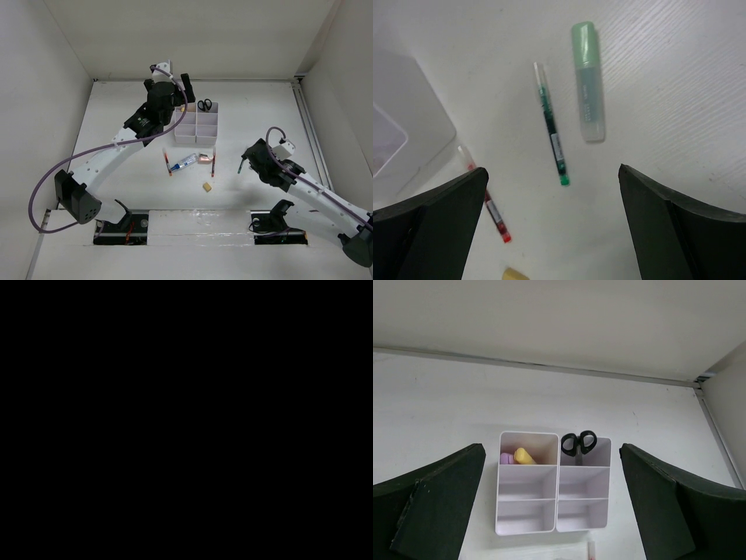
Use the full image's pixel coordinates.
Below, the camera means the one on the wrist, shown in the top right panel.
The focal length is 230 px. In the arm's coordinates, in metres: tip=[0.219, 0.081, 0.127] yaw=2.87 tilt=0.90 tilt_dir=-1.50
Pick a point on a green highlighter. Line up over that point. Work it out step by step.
Green highlighter: at (587, 82)
Where the gripper would land: (595, 154)
Offset right in the image ≈ -0.004 m
Offset up in the image ≈ 0.075 m
Image right, in the arm's axes = (cos(yaw), sin(yaw)) = (cos(2.87), sin(2.87)) = (-0.963, 0.268)
Image up, in the arm's axes = (-sin(yaw), cos(yaw)) = (-0.268, -0.963)
Move = offset right × image right + offset up × image up = -0.004 × (-0.963, 0.268) + 0.075 × (-0.268, -0.963) = (-0.016, -0.073) m
New position = tip + move = (0.219, 0.081) + (-0.016, -0.073) = (0.203, 0.008) m
Length of the move = √((-0.016)² + (-0.073)²) = 0.075 m
Lined up before the move (within 0.02 m)? 0.075 ≥ 0.02, so no
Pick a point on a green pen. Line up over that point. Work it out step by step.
Green pen: at (552, 133)
Where the gripper would land: (595, 154)
Offset right in the image ≈ -0.046 m
Offset up in the image ≈ 0.024 m
Image right, in the arm's axes = (cos(yaw), sin(yaw)) = (cos(2.87), sin(2.87)) = (-0.963, 0.268)
Image up, in the arm's axes = (-sin(yaw), cos(yaw)) = (-0.268, -0.963)
Move = offset right × image right + offset up × image up = -0.046 × (-0.963, 0.268) + 0.024 × (-0.268, -0.963) = (0.038, -0.035) m
New position = tip + move = (0.219, 0.081) + (0.038, -0.035) = (0.257, 0.046) m
Length of the move = √(0.038² + (-0.035)²) = 0.052 m
Lined up before the move (within 0.02 m)? 0.052 ≥ 0.02, so no
